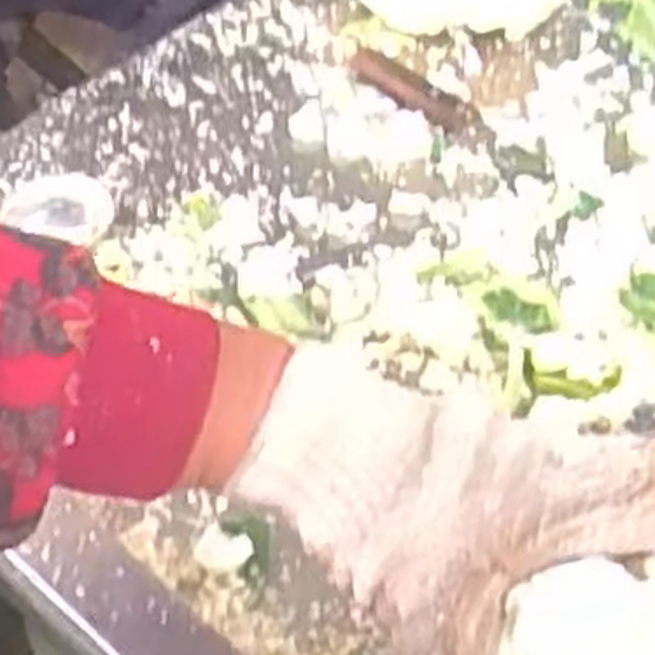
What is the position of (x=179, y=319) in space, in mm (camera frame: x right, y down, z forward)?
(-49, -3, 396)

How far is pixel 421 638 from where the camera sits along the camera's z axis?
368mm

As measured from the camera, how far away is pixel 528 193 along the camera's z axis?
0.700 metres

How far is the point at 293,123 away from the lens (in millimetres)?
749

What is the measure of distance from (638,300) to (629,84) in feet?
0.699

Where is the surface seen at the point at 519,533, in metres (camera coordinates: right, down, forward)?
(0.059, 0.064, 0.378)

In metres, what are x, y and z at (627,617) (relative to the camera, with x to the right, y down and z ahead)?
(0.090, 0.086, 0.368)

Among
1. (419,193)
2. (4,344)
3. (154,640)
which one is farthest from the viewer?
(419,193)

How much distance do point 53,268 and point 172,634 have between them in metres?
0.153

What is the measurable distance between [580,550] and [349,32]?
20.43 inches

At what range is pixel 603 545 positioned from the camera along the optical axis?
1.227ft

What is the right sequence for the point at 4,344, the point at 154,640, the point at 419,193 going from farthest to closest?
the point at 419,193 > the point at 154,640 > the point at 4,344

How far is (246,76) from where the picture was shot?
78.9 centimetres

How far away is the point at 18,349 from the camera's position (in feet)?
1.153

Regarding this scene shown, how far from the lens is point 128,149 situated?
73.8cm

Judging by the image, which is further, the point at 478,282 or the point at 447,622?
the point at 478,282

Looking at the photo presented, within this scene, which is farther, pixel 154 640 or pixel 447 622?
pixel 154 640

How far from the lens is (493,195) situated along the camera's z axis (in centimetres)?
70.4

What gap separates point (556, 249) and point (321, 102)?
0.194m

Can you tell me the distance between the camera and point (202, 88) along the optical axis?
77.7 cm

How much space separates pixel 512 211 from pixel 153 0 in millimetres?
386

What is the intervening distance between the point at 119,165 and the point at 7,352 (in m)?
0.395

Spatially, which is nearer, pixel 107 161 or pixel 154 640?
pixel 154 640
